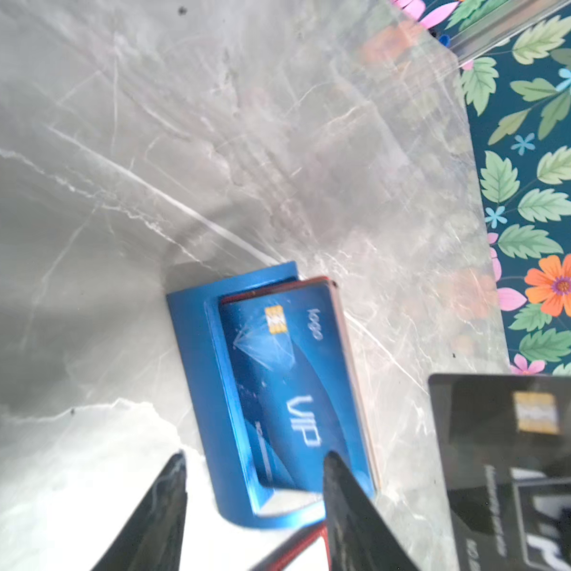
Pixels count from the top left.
Measured along the approach axis, the fingertips are short of the bluish card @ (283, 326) by 4.6 centimetres.
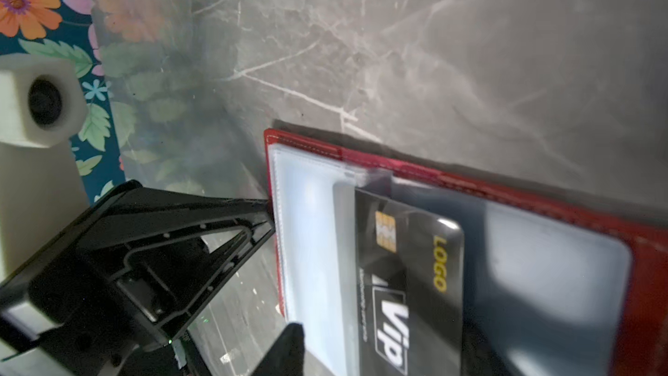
Measured along the approach axis, the fingertips are short of the dark grey plastic VIP card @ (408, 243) by 1.5 centimetres.
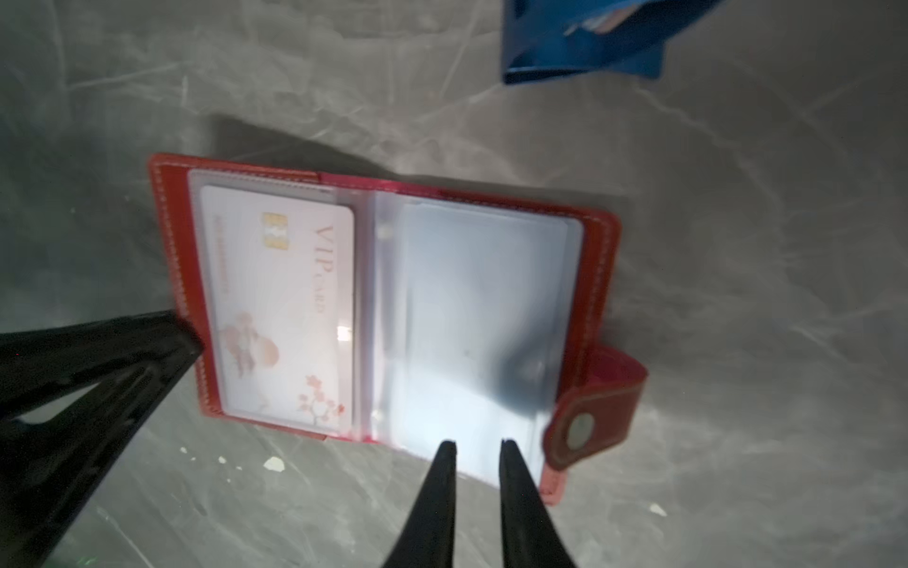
Measured along the approach axis, the fingertips are short of the white VIP card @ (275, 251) by 4.0 centimetres.
